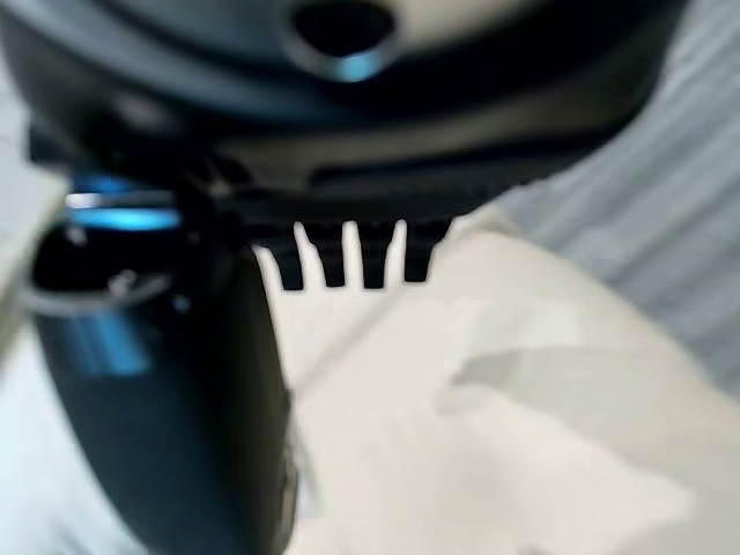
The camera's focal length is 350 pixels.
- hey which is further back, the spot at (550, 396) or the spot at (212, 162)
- the spot at (550, 396)
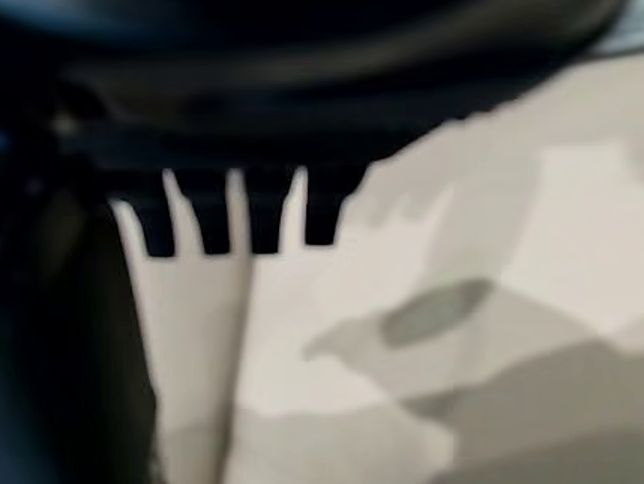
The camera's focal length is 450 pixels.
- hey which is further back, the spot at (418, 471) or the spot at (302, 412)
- the spot at (302, 412)
